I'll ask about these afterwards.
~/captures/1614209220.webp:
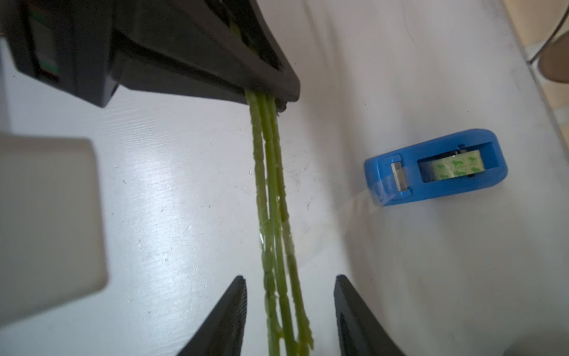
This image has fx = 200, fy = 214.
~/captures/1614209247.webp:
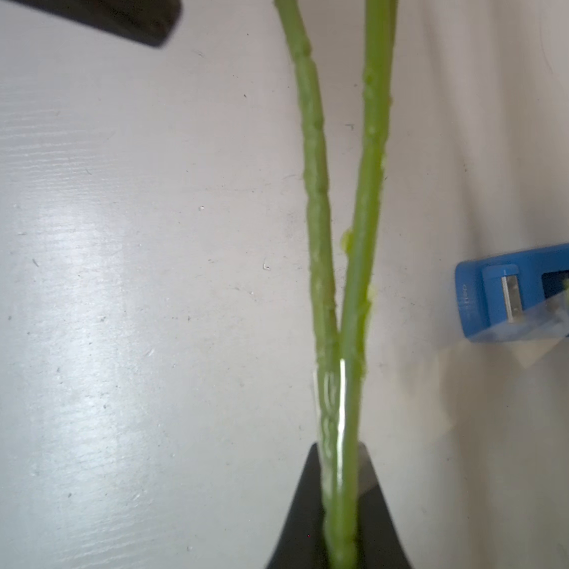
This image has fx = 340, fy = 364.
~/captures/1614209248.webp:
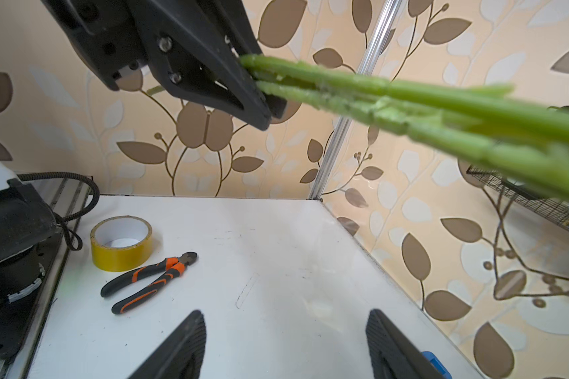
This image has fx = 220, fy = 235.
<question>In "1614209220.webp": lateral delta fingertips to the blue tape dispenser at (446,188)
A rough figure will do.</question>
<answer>right 15 centimeters</answer>
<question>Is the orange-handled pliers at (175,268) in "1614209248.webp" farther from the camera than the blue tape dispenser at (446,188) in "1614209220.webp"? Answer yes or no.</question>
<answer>yes</answer>
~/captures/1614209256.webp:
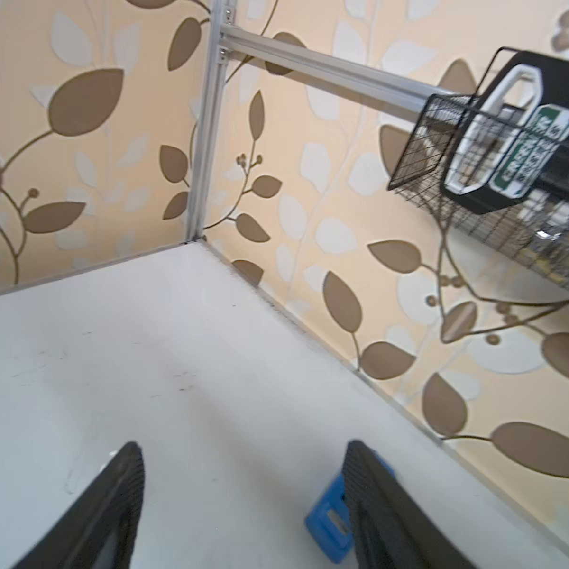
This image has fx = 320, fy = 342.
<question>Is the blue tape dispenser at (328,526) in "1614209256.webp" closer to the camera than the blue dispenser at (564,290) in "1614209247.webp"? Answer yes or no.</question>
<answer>no</answer>
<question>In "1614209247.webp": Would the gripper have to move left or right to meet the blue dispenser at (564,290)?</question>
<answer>right</answer>
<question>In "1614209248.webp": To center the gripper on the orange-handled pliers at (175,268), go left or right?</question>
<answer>left</answer>
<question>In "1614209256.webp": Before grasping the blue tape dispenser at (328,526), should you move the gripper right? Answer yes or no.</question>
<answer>yes</answer>
